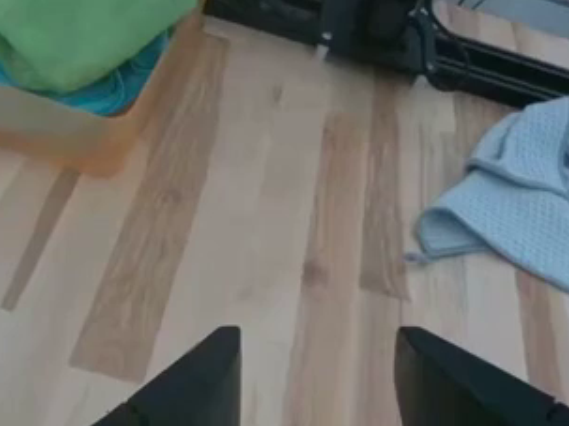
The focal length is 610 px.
Q1. Which is farther out, point 320,214 or point 387,406?
A1. point 320,214

Q2. What depth does the camera see point 23,179 at?
A2. ~0.437 m

Q3. Which of point 17,380 and point 231,239 is at the front, depth-wise?
A3. point 17,380

Q4. How far from the camera would you say point 38,261 is?
A4. ~0.397 m

Q5. I'd like the distance from the camera to point 406,259.
A5. ~0.483 m

